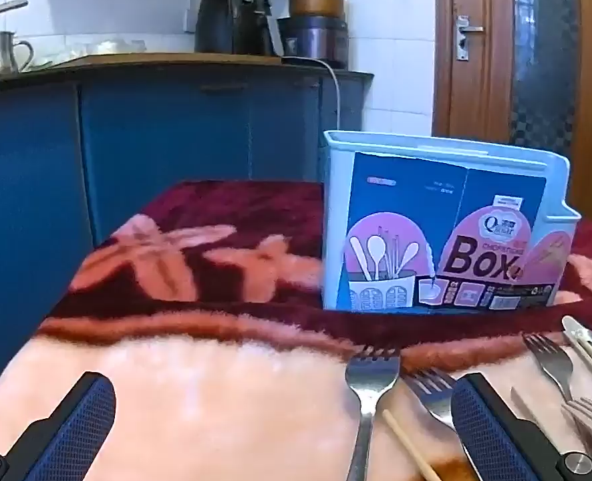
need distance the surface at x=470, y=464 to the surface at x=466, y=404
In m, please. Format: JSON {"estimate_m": 0.081}
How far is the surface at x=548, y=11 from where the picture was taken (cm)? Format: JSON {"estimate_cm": 112.7}
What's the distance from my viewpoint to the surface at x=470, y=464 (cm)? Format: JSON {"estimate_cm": 14.8}
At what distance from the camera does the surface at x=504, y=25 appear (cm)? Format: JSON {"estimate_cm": 123.2}
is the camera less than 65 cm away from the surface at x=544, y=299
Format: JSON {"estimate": true}
